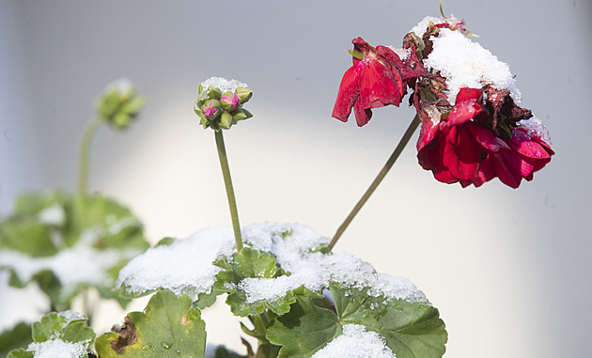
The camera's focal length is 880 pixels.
Input: Length of the straight line joining the red geranium flower @ column 481, row 145 and the green leaf @ column 254, row 271? Round it.
Output: 14 cm
Input: Which is the more distant of the red geranium flower @ column 481, row 145 and the green leaf @ column 254, row 271?
Output: The green leaf
Input: If I'm looking through this camera, how far away is the thick hairy stem @ column 228, row 188? Round it.
Output: 44 cm
Input: What's the camera's distance to the spot at column 492, row 82? Round it.
Output: 40 cm
Input: Give me the depth of the green flower stem @ column 377, row 179. Round it.
Output: 45 cm
